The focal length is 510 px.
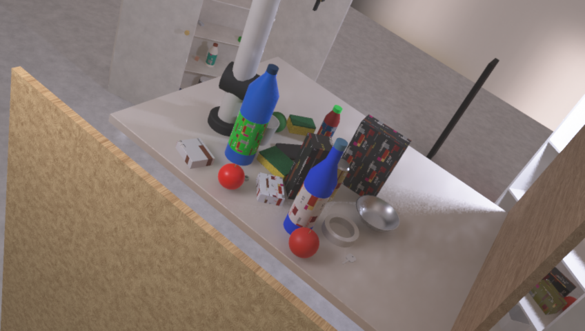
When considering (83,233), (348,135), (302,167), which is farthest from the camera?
(348,135)

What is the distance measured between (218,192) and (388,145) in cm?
50.1

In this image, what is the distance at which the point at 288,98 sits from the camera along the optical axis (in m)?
1.888

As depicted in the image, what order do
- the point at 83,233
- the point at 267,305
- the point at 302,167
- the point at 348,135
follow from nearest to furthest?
the point at 267,305 < the point at 83,233 < the point at 302,167 < the point at 348,135

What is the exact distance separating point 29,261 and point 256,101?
29.87 inches

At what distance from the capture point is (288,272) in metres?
2.530

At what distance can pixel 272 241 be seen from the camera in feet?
4.297

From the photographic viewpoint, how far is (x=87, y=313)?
132.4 cm

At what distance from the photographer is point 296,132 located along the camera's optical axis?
172.1cm

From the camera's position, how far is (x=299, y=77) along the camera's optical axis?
205.1cm

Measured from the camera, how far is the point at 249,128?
1.414 metres

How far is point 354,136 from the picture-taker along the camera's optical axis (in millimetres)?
1516

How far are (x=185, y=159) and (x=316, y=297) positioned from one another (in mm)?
1312

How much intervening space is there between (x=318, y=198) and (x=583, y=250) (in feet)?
4.501

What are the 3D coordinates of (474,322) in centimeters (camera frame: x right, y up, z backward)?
(39.0, -33.6, -110.1)

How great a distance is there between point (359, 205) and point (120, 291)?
2.314 feet

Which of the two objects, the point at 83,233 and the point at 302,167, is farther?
the point at 302,167

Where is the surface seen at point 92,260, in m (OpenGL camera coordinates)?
(-0.474, -0.224, -1.217)

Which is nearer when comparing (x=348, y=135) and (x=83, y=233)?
(x=83, y=233)

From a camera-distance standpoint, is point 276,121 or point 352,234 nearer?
point 352,234

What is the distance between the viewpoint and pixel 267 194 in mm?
1394

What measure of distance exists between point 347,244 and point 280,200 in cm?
21.6

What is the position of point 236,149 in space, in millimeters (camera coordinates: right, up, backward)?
(-158, 46, -1462)
